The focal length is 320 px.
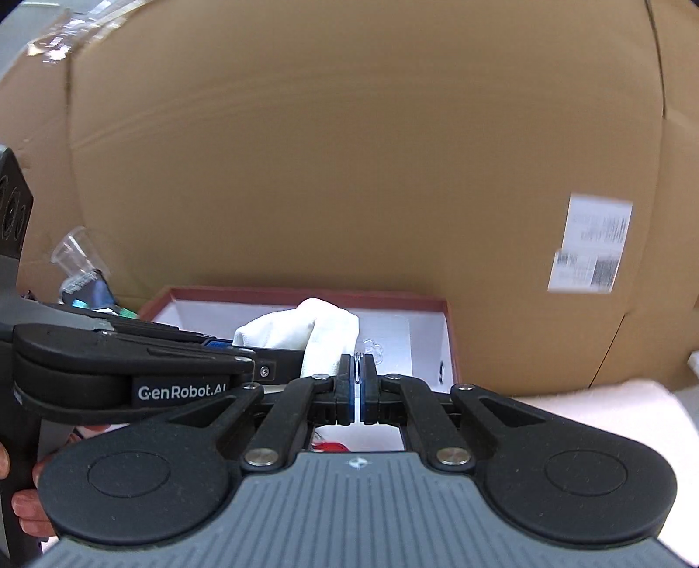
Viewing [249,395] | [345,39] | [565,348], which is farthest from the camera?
[565,348]

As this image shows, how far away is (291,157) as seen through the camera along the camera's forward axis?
0.839 feet

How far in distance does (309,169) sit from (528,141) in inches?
7.18

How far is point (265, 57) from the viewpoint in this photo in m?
0.217

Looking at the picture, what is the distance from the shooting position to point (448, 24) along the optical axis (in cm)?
18.5

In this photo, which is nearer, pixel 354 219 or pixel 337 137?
pixel 337 137

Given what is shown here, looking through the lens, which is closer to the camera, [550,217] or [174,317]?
[550,217]

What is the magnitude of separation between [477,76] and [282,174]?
7.11 inches

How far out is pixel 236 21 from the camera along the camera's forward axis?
0.203m

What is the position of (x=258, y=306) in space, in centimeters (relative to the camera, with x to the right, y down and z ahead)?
(-9.9, 2.3, 31.2)

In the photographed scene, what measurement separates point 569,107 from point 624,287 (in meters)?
0.193

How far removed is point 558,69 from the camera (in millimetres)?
182

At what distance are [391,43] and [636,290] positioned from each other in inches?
13.31

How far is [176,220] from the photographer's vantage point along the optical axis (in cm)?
30.3

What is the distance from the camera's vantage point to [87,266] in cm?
32.0

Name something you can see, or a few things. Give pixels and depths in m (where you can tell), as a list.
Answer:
- thin clear plastic packet [385,345]
- pale tabletop [612,406]: 0.268 m
- shipping label [590,245]: 0.245 m
- tall cardboard sheet [350,175]: 0.256 m
- clear plastic cup [72,254]

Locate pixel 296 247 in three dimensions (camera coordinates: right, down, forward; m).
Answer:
(-0.057, -0.033, 0.295)

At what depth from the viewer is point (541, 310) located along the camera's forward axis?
0.938 feet
